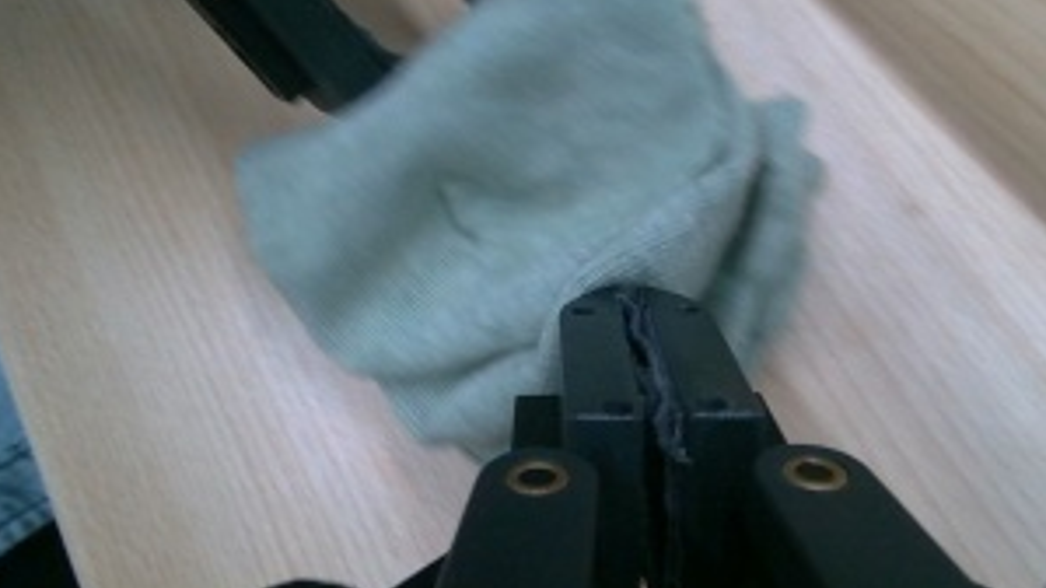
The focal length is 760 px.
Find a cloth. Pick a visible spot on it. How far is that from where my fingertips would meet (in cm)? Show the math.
Where the fingertips would meet: at (622, 341), depth ≈ 11.2 cm
Cloth: at (554, 166), depth ≈ 10.7 cm
Forward = object depth - fingertip depth = 10.7 - 11.2 = -0.5 cm
Right of the fingertips ≈ -1.0 cm
Down from the fingertips ≈ -2.5 cm
Distance = √(forward² + right² + down²) = √((-0.5)² + (-1.0)² + (-2.5)²) = 2.7 cm
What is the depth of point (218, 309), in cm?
14.6
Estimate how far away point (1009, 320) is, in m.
0.126
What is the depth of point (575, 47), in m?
0.105
